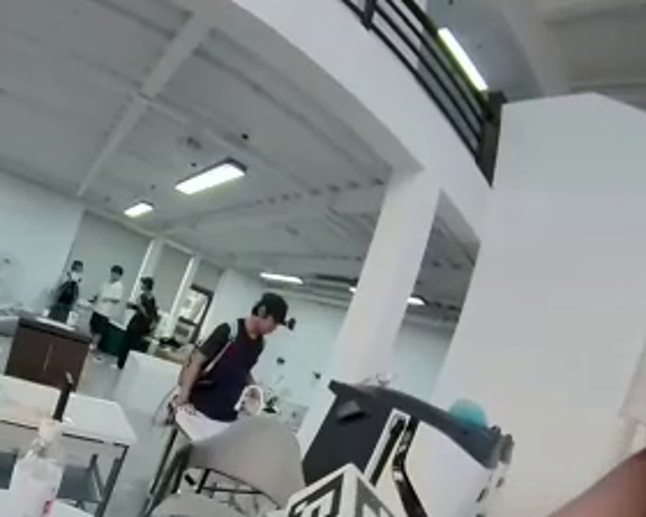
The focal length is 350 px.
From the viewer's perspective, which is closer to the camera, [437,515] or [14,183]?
[437,515]

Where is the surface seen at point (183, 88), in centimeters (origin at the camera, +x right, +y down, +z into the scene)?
(-94.9, -134.3, 250.2)

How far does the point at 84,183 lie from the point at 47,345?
8.905ft

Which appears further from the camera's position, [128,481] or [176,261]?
[176,261]

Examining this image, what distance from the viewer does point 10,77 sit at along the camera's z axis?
7.497 ft

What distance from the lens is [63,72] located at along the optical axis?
2.280 m

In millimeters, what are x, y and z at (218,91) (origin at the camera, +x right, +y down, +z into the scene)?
(-684, -1269, 2511)

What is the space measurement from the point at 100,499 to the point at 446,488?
1443mm

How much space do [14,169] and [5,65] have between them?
232.8 cm

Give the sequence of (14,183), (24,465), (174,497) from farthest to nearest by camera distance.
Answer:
(14,183), (174,497), (24,465)

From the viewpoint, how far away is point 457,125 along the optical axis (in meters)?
3.064

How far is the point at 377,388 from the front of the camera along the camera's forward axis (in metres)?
1.437

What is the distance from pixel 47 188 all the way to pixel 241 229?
2.921m

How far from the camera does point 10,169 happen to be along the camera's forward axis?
12.095ft

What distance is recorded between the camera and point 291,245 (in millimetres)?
4921

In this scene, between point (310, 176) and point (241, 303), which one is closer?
point (310, 176)

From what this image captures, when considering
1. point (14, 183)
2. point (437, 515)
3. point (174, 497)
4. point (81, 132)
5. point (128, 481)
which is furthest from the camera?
point (14, 183)

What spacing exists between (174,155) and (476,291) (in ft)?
9.981

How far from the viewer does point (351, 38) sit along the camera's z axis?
78.96 inches

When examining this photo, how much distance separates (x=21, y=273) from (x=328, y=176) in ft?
13.845

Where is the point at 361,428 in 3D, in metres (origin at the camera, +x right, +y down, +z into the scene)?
(0.186, 0.655, 1.344)

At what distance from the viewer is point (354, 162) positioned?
10.203 ft

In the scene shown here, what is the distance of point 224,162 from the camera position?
288.4 cm
